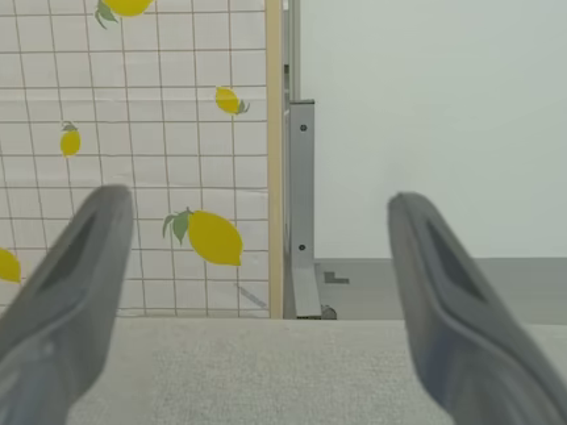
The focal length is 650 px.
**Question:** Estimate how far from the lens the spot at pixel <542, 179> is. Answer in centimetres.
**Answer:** I'd estimate 112.2 cm.

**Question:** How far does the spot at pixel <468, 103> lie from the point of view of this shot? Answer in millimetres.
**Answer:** Roughly 1071 mm from the viewpoint.

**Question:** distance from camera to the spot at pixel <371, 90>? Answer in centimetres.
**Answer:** Close to 106.2 cm.

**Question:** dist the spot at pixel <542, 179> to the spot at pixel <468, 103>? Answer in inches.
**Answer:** My estimate is 7.3 in.

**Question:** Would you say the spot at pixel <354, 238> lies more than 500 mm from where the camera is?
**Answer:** Yes

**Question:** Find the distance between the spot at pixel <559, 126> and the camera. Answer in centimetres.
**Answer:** Somewhere near 108.6 cm.

